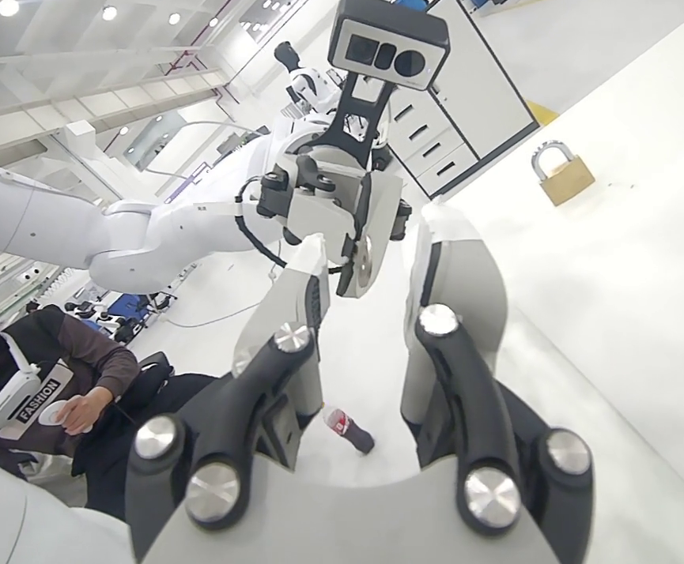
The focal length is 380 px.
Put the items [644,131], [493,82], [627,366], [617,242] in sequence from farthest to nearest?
1. [493,82]
2. [644,131]
3. [617,242]
4. [627,366]

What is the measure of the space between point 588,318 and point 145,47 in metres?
6.88

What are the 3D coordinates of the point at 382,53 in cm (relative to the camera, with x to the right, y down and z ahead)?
(2.5, -13.4, 20.5)

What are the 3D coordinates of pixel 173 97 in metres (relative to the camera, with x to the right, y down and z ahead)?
(-2.705, -2.986, 5.686)

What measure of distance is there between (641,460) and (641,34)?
103.59 inches

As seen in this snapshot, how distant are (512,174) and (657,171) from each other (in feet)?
0.59

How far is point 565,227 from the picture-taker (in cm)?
34.7

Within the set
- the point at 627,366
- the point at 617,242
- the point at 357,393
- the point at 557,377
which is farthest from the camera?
the point at 357,393

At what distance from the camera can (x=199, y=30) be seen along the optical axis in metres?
5.76

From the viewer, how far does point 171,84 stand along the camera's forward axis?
5735mm

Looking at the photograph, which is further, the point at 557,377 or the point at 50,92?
the point at 50,92

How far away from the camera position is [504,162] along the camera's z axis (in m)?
0.51

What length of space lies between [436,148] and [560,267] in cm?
218.3

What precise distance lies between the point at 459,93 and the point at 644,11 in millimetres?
1257

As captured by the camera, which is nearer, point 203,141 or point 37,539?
point 37,539

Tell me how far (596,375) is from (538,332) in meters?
0.06

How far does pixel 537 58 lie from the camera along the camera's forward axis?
268.1cm

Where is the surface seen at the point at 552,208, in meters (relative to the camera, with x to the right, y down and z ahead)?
(0.219, -0.077, 0.379)

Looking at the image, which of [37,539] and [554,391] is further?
[37,539]

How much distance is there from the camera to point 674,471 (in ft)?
0.60

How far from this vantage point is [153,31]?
5.12 meters

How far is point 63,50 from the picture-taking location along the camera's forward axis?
4184 mm

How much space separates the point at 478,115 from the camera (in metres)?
2.11
